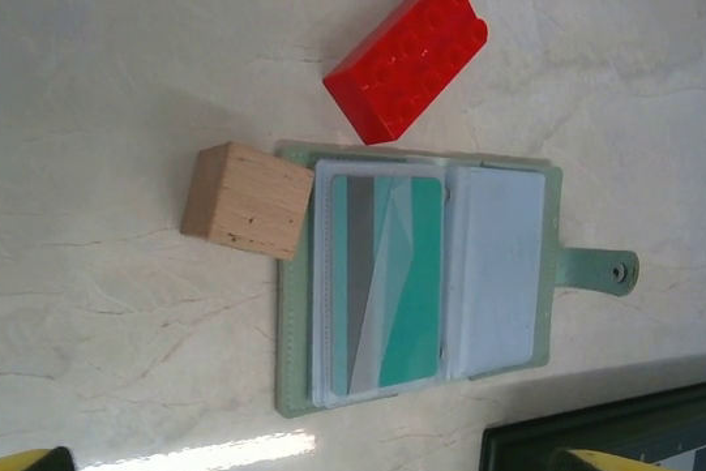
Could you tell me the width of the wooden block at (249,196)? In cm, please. About 3.9 cm.
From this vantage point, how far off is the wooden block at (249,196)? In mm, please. About 154 mm.
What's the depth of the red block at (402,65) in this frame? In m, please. About 0.187 m.
